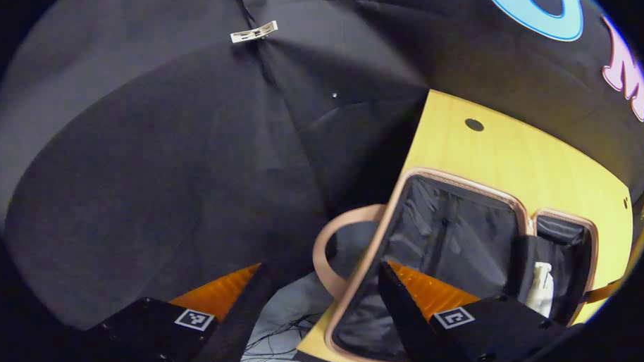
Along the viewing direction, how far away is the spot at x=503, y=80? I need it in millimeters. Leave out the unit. 370
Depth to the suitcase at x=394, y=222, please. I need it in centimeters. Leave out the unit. 27.8
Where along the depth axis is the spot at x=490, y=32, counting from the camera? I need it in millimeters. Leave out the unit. 273
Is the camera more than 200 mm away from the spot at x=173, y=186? Yes
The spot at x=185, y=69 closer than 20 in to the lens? Yes
